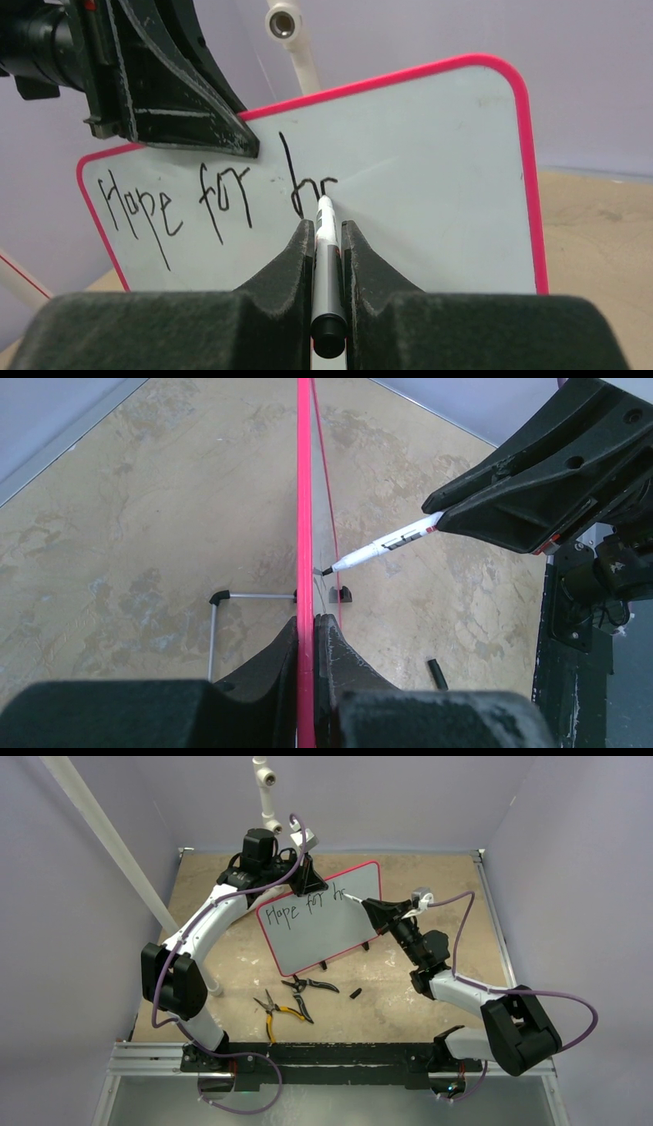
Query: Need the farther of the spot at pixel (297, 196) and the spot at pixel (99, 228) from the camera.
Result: the spot at pixel (99, 228)
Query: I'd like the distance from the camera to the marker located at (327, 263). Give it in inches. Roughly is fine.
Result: 5 in
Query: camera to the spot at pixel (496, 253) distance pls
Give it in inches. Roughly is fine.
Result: 8 in
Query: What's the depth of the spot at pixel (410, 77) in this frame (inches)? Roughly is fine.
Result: 7 in
